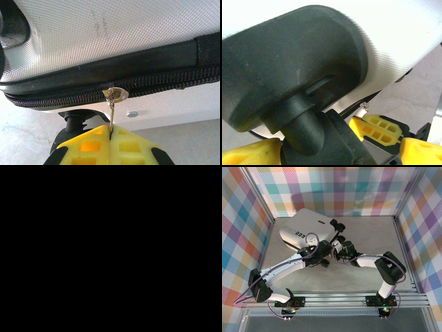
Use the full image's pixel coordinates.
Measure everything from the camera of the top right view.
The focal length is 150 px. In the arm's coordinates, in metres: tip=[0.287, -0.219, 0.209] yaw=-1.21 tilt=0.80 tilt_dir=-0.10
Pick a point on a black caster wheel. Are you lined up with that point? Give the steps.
Black caster wheel: at (315, 150)
Spot straight below the gripper: (341, 146)
Offset right in the picture: about -0.021 m
Offset up in the picture: about 0.001 m
Picture right, in the arm's axes = (cos(yaw), sin(yaw)) = (cos(-1.21), sin(-1.21)) = (0.353, -0.936)
Picture up, in the arm's axes = (-sin(yaw), cos(yaw)) = (0.936, 0.353)
Move = offset right * picture right + offset up * picture up = -0.021 * (0.353, -0.936) + 0.001 * (0.936, 0.353) = (-0.006, 0.020) m
Goal = tip + move = (0.287, -0.219) + (-0.006, 0.020) = (0.281, -0.199) m
Length of the move = sqrt((-0.006)^2 + 0.020^2) = 0.021 m
Lined up (within 0.02 m)? 0.021 >= 0.02, so no
